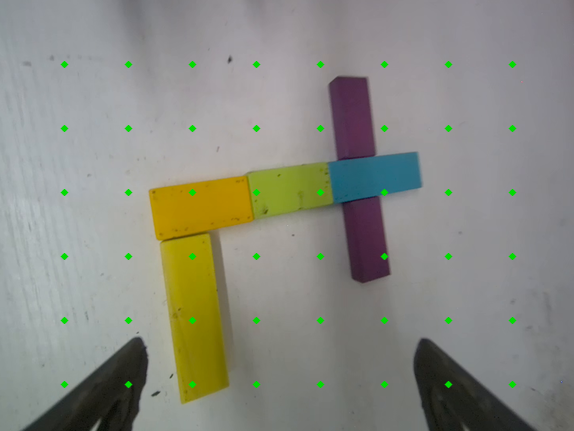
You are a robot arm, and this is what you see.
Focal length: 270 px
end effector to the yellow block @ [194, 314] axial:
0.056 m
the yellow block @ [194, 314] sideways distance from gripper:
0.050 m to the left
